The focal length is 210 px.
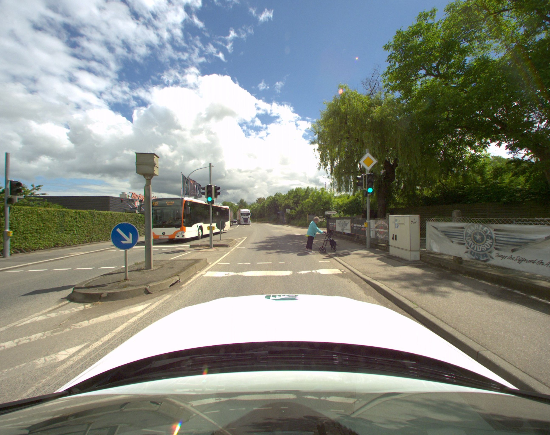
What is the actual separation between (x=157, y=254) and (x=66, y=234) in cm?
650

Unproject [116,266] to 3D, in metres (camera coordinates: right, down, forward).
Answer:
(-5.39, 1.64, 6.83)

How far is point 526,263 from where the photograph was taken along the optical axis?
3565mm

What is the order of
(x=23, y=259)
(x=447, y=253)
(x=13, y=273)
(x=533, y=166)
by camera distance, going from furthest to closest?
(x=533, y=166) > (x=23, y=259) > (x=13, y=273) > (x=447, y=253)

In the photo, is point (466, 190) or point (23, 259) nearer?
point (23, 259)

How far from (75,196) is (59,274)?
1034 inches

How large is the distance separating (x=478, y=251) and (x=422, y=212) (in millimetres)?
15324

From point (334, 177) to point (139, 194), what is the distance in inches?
1106

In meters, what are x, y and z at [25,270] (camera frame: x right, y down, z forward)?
(-8.16, 1.72, 6.62)

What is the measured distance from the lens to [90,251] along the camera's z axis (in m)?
10.1

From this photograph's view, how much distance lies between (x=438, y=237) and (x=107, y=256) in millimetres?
12123

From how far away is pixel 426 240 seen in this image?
19.4 feet

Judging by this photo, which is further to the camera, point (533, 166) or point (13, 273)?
point (533, 166)

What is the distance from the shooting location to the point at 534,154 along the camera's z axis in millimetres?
10914

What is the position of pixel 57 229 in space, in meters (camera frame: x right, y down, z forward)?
(-11.39, 0.68, 10.61)

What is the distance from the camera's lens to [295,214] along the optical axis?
43157 mm

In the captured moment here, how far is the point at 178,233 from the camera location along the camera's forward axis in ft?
43.7

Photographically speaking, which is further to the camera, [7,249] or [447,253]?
[7,249]

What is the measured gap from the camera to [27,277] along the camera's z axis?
227 inches

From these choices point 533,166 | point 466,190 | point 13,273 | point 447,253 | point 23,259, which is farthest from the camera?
point 466,190

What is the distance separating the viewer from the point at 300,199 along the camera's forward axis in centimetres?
4690

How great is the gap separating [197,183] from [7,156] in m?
28.0

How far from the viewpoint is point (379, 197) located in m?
19.7
